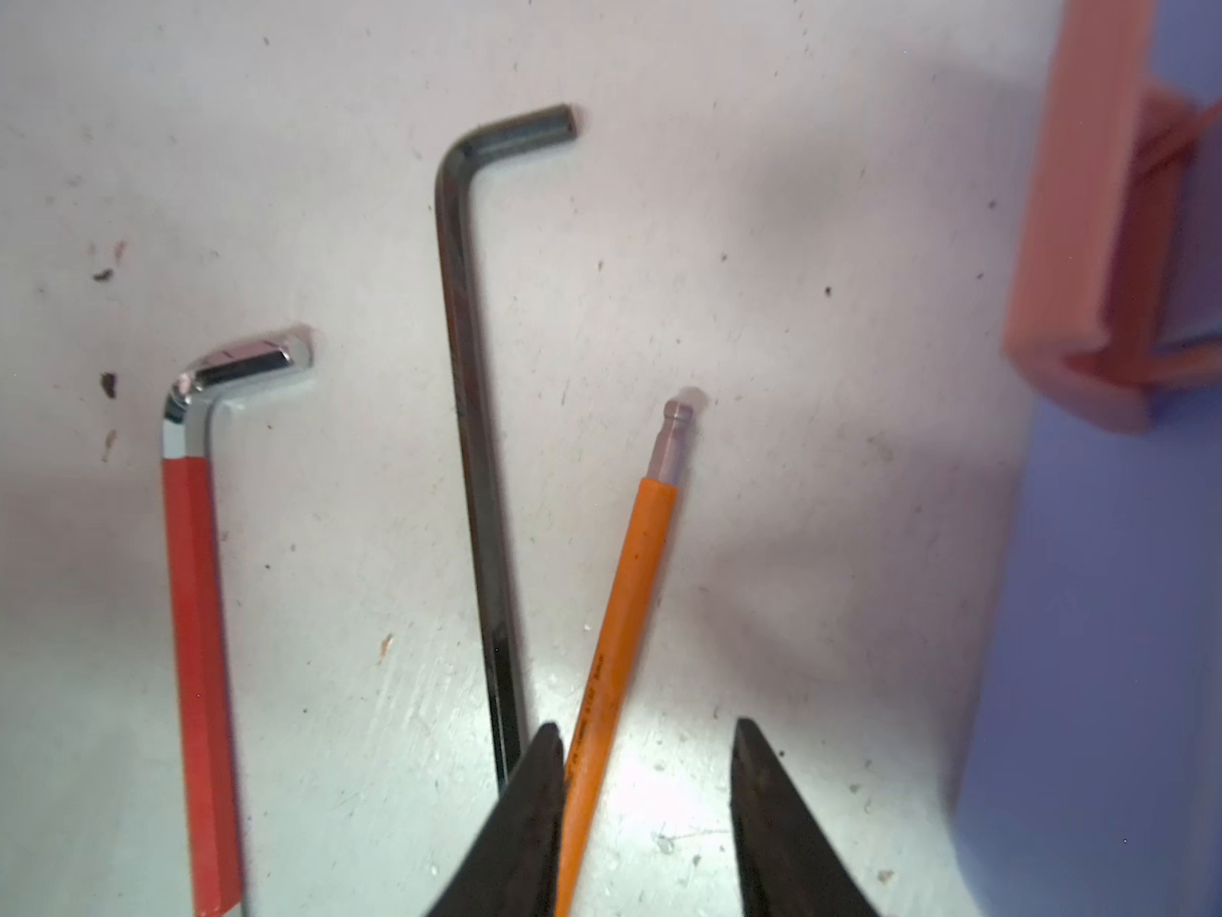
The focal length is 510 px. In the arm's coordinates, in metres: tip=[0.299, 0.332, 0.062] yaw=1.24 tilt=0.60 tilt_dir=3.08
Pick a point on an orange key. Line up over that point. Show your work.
Orange key: at (632, 571)
Where the gripper would land: (664, 673)
Gap right in the picture: about -0.007 m
Gap up in the picture: about 0.026 m
Picture right, in the arm's axes = (cos(yaw), sin(yaw)) = (cos(1.24), sin(1.24)) = (0.325, 0.946)
Picture up, in the arm's axes = (-sin(yaw), cos(yaw)) = (-0.946, 0.325)
Move = gap right * picture right + gap up * picture up = -0.007 * (0.325, 0.946) + 0.026 * (-0.946, 0.325) = (-0.027, 0.002) m
New position = tip + move = (0.299, 0.332) + (-0.027, 0.002) = (0.272, 0.334) m
Distance to move = sqrt((-0.027)^2 + 0.002^2) = 0.027 m
Lined up before moving (within 0.02 m)? 0.027 >= 0.02, so no
